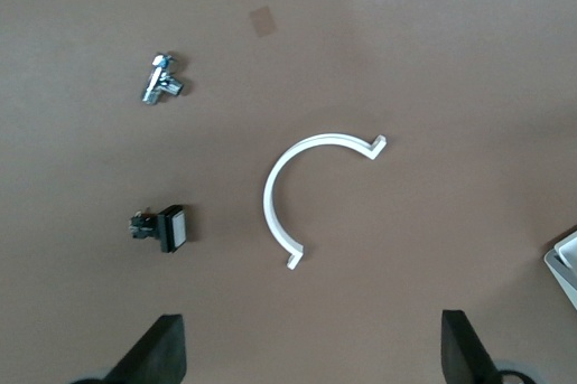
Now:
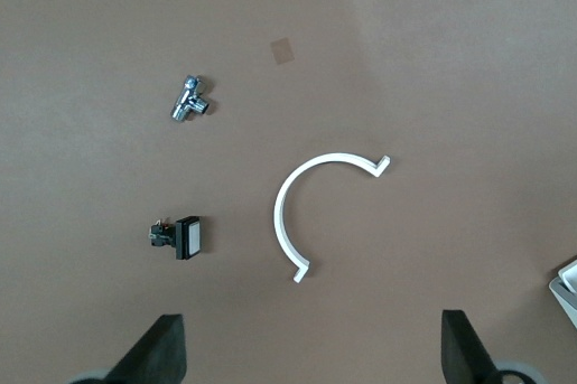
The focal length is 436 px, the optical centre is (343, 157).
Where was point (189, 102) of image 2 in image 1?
[161, 83]
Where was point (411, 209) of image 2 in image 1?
[408, 190]
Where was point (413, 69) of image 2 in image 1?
[410, 40]
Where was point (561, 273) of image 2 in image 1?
[557, 248]
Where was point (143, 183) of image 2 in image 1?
[117, 172]
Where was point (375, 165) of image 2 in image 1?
[370, 145]
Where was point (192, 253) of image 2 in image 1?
[177, 245]
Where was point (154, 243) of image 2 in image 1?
[135, 236]
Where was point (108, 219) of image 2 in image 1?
[81, 213]
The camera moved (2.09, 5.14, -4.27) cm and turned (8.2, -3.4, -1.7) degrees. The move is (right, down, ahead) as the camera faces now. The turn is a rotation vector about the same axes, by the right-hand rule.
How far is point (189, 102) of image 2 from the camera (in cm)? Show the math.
Same point in image 1: (161, 83)
Lens distortion: small
Corrected for the turn = (161, 83) rotated by (-8.2, 3.4, 1.7) degrees = (194, 142)
Disparity in y = 142 - 102 = 40 px
Pixels from centre = 142 - 157 = -15 px
Depth = (focal length * move down - pixels from centre * move ahead) / disparity = (436 * 5.14 - (-15) * (-4.27)) / 40 = (2241.04 - 64.05) / 40 = 2176.99 / 40 = 54.4 cm
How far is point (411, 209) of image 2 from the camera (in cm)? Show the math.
Same point in image 1: (408, 190)
Lens distortion: small
Corrected for the turn = (408, 190) rotated by (-8.2, 3.4, 1.7) degrees = (434, 257)
Disparity in y = 257 - 209 = 48 px
Pixels from centre = 257 - 157 = 100 px
Depth = (focal length * move down - pixels from centre * move ahead) / disparity = (436 * 5.14 - 100 * (-4.27)) / 48 = (2241.04 - (-427)) / 48 = 2668.04 / 48 = 55.6 cm
